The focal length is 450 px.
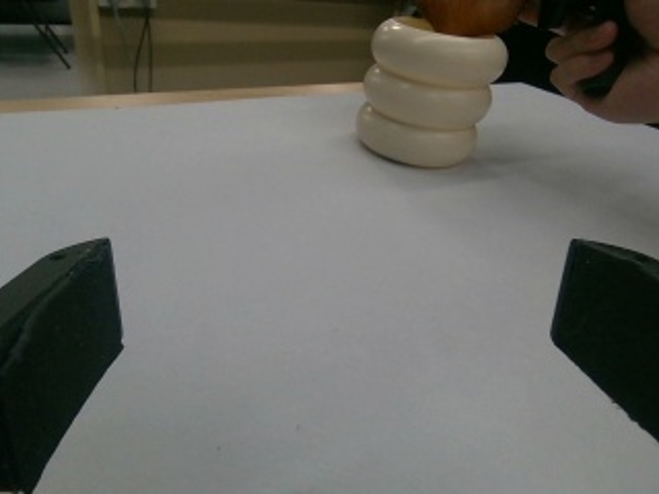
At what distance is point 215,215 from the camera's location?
269 mm

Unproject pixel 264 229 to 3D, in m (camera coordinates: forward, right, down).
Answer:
(0.265, -0.039, -0.011)

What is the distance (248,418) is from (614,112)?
13.20 inches

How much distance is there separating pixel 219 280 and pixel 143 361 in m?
0.058

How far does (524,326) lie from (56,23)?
353.0 cm

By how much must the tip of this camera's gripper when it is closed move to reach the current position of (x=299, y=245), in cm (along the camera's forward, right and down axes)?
(14.4, -1.7, -0.3)

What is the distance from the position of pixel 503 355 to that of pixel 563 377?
0.085ft

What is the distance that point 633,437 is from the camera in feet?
0.615

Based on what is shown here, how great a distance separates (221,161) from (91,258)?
0.868 ft

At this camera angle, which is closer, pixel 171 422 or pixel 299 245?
pixel 171 422

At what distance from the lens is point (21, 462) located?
5.8 cm

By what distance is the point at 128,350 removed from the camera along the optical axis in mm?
177

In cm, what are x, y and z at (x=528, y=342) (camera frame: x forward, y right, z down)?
(22.2, 9.4, 4.6)

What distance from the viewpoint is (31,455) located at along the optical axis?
6.0 cm

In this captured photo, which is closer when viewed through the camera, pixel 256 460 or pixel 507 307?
pixel 256 460

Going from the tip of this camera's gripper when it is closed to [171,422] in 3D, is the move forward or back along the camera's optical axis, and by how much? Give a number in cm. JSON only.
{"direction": "forward", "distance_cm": 4.3}

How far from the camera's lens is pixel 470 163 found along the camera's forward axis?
40.3cm

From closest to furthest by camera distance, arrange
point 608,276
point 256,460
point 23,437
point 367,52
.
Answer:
point 23,437, point 608,276, point 256,460, point 367,52

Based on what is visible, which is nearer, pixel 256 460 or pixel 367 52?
pixel 256 460

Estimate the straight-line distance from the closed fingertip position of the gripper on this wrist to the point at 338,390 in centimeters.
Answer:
8.7

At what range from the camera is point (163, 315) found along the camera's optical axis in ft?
0.640

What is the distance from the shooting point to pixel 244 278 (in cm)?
22.5

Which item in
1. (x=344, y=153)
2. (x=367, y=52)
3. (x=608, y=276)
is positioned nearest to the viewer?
(x=608, y=276)

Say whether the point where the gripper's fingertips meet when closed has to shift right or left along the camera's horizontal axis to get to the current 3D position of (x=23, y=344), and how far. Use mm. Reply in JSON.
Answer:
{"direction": "left", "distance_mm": 42}

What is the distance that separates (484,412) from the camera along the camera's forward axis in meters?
0.183

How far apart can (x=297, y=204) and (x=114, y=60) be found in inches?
54.91

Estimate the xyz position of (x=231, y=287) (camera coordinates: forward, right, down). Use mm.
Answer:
(218, -49, 20)
